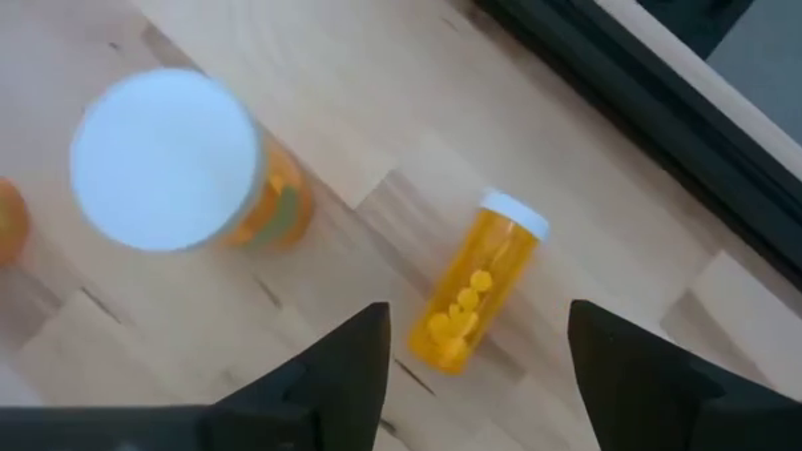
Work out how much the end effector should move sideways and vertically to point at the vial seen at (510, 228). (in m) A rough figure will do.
right: 0.02 meters, then up: 0.01 meters

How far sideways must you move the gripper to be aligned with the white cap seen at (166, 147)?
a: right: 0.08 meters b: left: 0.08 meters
b

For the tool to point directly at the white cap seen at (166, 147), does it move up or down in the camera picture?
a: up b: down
a

